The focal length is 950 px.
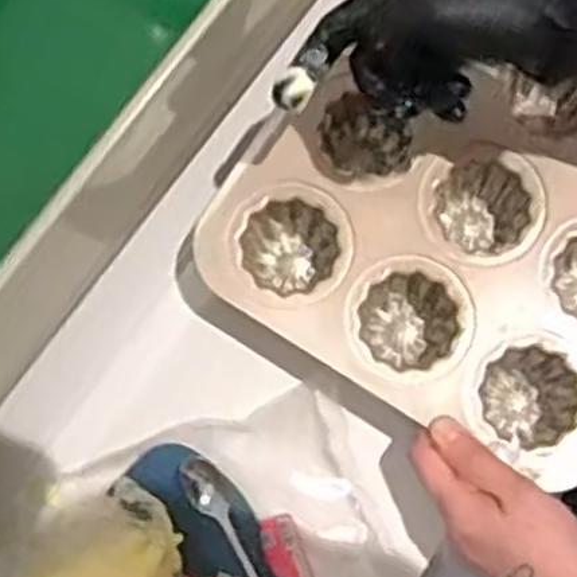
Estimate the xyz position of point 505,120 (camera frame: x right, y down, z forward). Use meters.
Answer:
(0.125, -0.097, 0.539)

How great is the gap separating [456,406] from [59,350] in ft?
0.916

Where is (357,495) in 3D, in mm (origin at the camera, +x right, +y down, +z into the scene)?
(39, 118, 533)

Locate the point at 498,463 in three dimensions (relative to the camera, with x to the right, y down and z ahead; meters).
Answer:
(0.107, 0.090, 0.474)

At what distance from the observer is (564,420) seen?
511 mm

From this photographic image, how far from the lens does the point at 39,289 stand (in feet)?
1.884

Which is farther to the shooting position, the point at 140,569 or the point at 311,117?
the point at 311,117

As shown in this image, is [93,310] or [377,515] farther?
[93,310]

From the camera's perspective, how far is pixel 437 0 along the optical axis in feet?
1.336

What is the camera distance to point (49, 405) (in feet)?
2.052

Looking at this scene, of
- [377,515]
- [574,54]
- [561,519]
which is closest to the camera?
[574,54]

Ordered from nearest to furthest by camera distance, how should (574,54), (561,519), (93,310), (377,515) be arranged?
1. (574,54)
2. (561,519)
3. (377,515)
4. (93,310)

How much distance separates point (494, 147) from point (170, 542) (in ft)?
0.923

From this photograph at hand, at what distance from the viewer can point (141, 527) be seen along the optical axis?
50.3 cm

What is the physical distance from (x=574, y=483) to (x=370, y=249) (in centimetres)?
16.8

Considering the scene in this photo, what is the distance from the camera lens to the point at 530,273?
514 millimetres

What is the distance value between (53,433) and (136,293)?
105mm

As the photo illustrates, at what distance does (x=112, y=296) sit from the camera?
0.643m

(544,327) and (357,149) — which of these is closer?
(544,327)

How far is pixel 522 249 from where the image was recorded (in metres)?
0.516

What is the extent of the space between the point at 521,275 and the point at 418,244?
0.193ft

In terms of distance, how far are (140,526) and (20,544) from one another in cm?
8.0

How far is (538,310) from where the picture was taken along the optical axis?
509 millimetres
